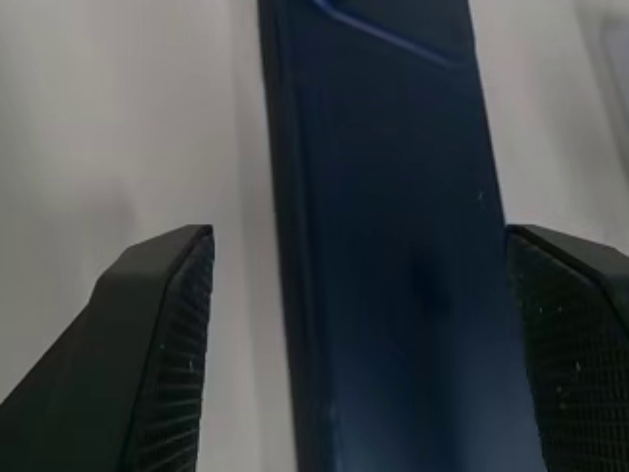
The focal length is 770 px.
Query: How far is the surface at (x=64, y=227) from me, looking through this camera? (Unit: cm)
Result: Roughly 12.2 centimetres.
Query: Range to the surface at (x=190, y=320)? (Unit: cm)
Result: The depth is 9.0 centimetres.
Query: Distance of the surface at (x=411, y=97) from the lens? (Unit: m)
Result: 0.188 metres.
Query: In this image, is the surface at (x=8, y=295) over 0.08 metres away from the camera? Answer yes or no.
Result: Yes.
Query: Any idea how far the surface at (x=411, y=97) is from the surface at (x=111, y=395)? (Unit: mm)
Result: That's roughly 137 millimetres.
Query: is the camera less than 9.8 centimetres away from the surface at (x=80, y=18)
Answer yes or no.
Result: No.
